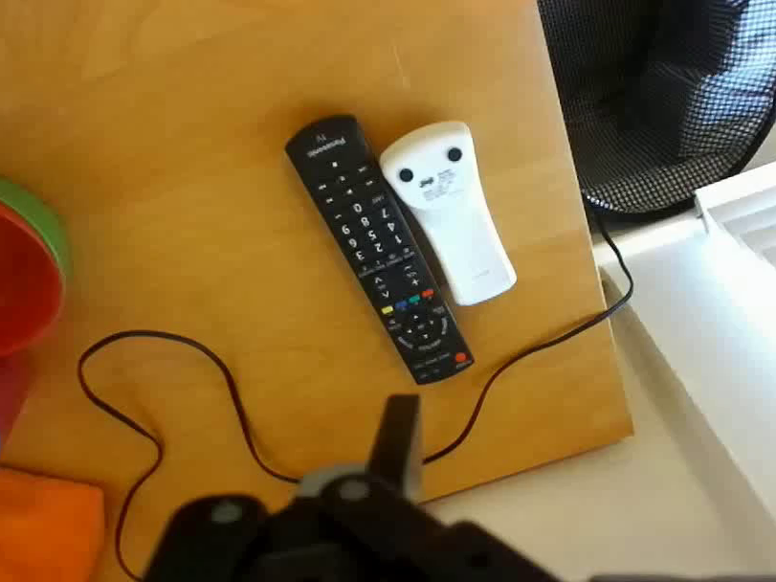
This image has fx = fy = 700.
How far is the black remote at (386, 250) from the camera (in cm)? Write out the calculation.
True size ≈ 21.1 cm
Endpoints: (315, 122), (456, 375)
Apparent size = sqrt((456 - 315)^2 + (375 - 122)^2) = 290 px
Depth = focal length * true size / apparent size = 700 * 21.1 / 290 = 50.9 cm
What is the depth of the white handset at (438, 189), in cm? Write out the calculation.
True size ≈ 13.3 cm
Endpoints: (418, 128), (477, 303)
Apparent size = sqrt((477 - 418)^2 + (303 - 128)^2) = 185 px
Depth = focal length * true size / apparent size = 700 * 13.3 / 185 = 50.3 cm
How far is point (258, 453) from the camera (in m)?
0.599
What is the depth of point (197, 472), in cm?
60.0
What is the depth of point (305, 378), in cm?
56.5
